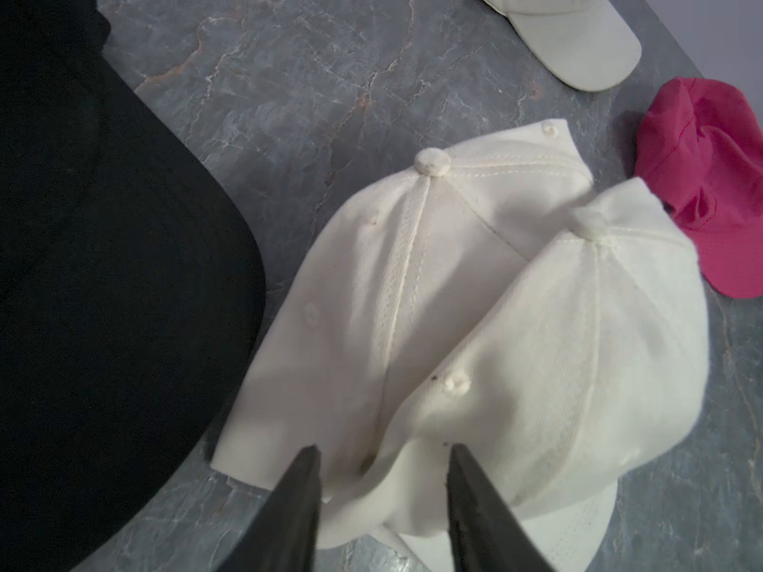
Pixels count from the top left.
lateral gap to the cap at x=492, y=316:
Right: 33 mm
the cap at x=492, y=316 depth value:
93 mm
